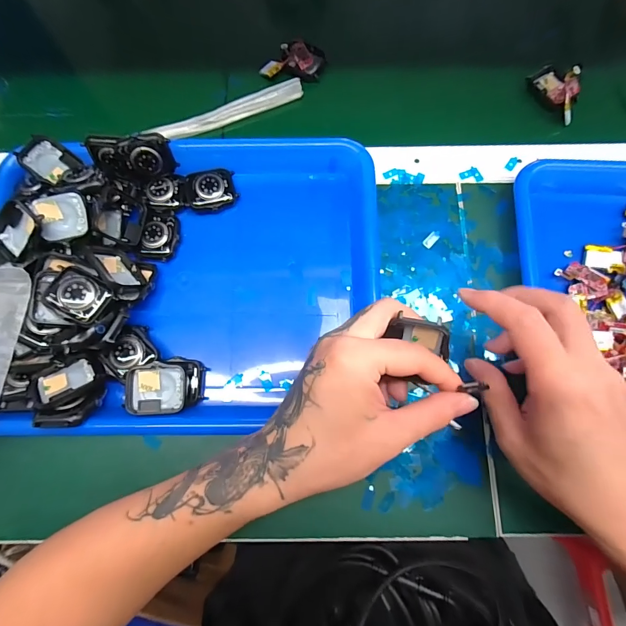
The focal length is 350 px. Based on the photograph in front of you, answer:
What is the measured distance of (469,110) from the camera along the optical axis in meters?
0.611

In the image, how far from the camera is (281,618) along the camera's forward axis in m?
0.331

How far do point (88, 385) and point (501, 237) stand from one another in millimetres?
368

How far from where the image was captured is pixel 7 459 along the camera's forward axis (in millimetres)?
282

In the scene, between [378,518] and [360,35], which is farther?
[360,35]

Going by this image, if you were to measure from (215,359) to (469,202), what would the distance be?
272 mm

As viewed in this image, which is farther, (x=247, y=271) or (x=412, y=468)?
(x=247, y=271)

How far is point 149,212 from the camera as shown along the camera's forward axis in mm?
315

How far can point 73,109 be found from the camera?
1.417 meters

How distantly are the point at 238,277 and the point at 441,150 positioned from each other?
0.238 m

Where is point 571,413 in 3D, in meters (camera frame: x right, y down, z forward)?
(0.138, 0.054, 0.189)

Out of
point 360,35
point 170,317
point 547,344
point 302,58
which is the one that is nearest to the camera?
point 547,344

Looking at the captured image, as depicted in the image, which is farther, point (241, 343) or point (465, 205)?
point (465, 205)

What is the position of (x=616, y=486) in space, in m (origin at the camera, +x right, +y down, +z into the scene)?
(0.160, 0.091, 0.187)

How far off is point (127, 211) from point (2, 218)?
0.092 meters

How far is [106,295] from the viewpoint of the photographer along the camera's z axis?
0.276 m

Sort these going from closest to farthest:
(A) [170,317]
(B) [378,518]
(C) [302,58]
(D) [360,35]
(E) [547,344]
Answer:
1. (E) [547,344]
2. (B) [378,518]
3. (A) [170,317]
4. (C) [302,58]
5. (D) [360,35]

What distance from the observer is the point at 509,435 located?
222 mm

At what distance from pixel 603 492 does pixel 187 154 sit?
0.381 m

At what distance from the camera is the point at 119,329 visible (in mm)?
274

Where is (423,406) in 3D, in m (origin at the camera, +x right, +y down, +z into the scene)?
(0.063, 0.053, 0.202)

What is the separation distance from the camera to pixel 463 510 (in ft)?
0.891

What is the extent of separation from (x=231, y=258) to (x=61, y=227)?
0.136 m
